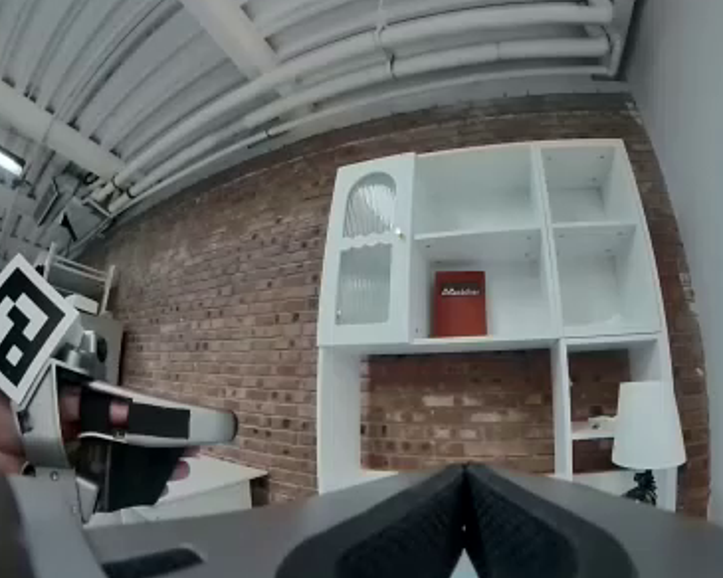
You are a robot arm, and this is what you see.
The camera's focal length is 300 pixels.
### How far from the camera would you say the red book at <456, 305> is? Answer in a sentence.
The range from the camera to the red book at <456, 305> is 95.5 centimetres.

### Distance, the surface at <593, 414> to the red book at <456, 305>? Answer in a sentence.
Measured point to point, the surface at <593, 414> and the red book at <456, 305> are 61.7 centimetres apart.

### What's the range from the camera to the surface at <341, 422>? Answer in a sentence.
Relative to the camera, the surface at <341, 422> sits at a depth of 97.8 centimetres.

### The surface at <280, 495> nearer to the lens than the surface at <488, 185>? Answer yes or no.
no

### what is distance of the surface at <246, 121> to the camera
Answer in a sentence.
From the lens, the surface at <246, 121> is about 175.6 centimetres away.

### Compute the norm of the vector from the surface at <246, 121> to the surface at <280, 495>. Answer in a sentence.
The surface at <246, 121> and the surface at <280, 495> sit about 198.8 centimetres from each other.

### Would you say the surface at <389, 299> lies more than 40 centimetres from where the camera is? Answer yes or no.
yes

### Can you tell how far the surface at <480, 189> is from the camera? Answer in a sentence.
The picture puts the surface at <480, 189> at a depth of 106.1 centimetres.

